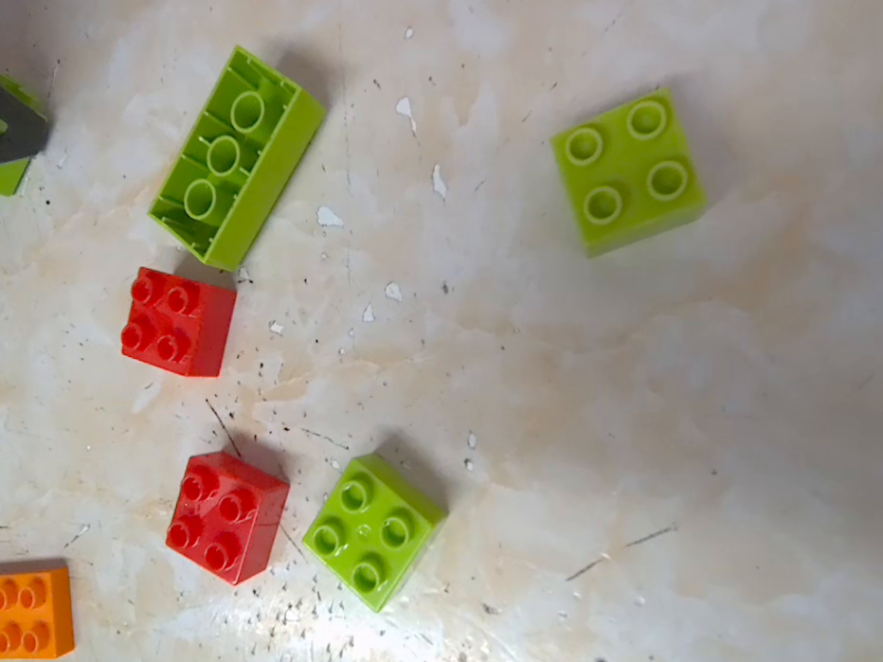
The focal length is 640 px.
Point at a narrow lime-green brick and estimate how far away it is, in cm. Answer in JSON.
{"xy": [257, 121], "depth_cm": 22.8}
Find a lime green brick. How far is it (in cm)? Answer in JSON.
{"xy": [370, 531], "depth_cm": 19.6}
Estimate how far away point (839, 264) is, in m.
0.169
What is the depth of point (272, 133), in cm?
22.1
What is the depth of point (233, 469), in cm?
22.5
